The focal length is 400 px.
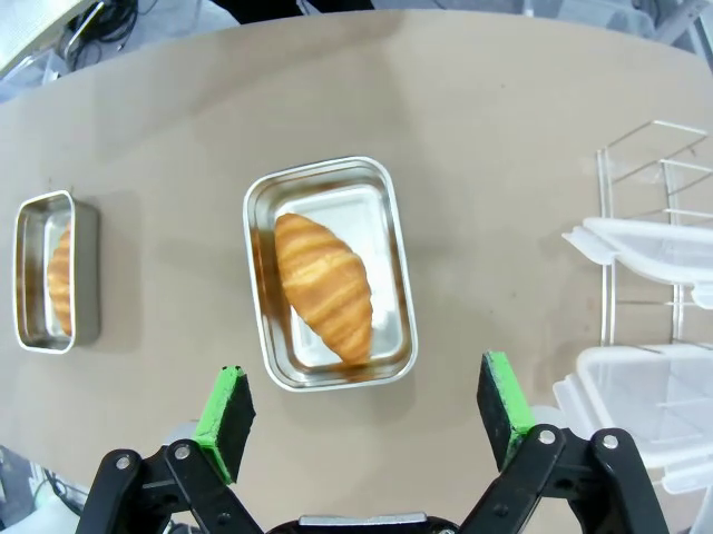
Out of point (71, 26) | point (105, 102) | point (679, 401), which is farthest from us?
point (71, 26)

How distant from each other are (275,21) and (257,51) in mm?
44

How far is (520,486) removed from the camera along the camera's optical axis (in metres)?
0.075

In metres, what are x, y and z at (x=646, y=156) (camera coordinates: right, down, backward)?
(0.303, -0.125, -0.334)

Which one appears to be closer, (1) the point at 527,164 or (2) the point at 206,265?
(1) the point at 527,164

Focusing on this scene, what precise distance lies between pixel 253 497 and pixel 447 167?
392 mm

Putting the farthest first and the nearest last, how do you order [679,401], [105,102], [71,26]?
[71,26] → [105,102] → [679,401]

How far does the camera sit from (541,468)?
0.258 ft

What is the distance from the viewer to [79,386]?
1.363 ft

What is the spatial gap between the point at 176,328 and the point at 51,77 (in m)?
1.837

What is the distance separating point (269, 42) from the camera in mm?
390

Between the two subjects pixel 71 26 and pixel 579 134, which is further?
pixel 71 26

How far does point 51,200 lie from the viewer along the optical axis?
377 millimetres

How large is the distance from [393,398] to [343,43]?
361mm

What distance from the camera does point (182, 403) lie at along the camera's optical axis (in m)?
0.394

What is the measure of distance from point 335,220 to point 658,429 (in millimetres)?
407

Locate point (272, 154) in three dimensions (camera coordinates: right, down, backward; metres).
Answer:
(-0.083, -0.121, -0.385)

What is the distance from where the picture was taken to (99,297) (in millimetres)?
410

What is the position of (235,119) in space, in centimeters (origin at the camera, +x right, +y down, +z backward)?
(-12.7, -16.4, -39.2)

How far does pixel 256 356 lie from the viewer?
383mm

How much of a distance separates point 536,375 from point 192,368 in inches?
13.48

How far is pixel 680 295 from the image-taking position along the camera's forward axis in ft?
1.071
